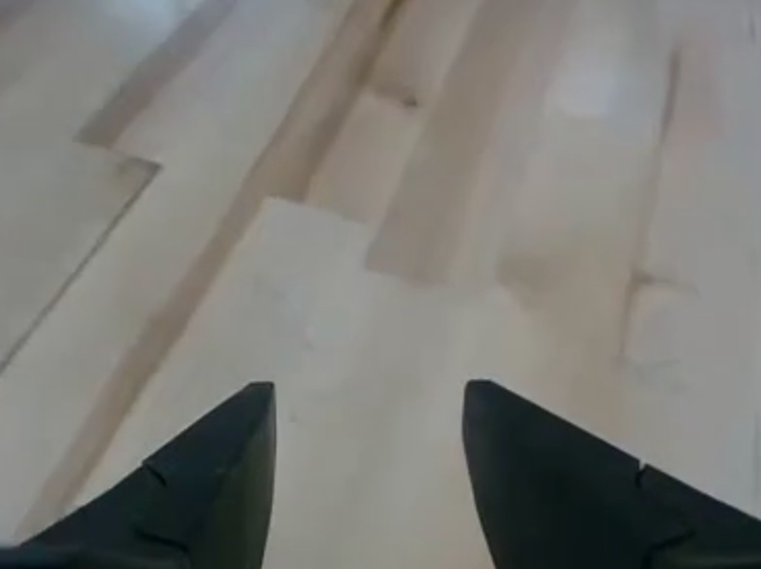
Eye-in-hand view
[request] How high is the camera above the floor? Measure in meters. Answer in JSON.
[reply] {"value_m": 0.177}
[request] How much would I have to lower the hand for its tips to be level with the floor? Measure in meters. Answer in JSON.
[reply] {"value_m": 0.078}
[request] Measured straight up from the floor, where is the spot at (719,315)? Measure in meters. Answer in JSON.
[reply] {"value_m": 0.000}
